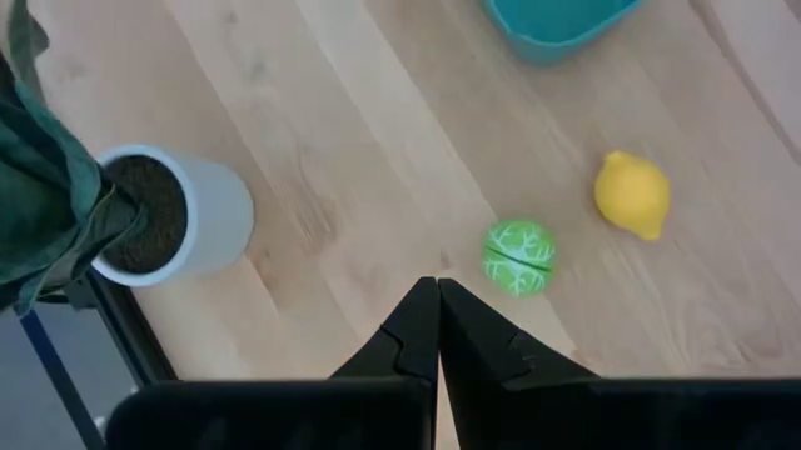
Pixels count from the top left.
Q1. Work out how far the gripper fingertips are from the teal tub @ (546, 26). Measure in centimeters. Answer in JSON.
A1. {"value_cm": 26.3}

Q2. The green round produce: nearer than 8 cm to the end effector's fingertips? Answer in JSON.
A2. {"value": false}

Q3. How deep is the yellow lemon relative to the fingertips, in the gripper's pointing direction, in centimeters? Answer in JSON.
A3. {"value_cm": 14.9}

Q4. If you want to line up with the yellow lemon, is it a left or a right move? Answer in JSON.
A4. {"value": "right"}

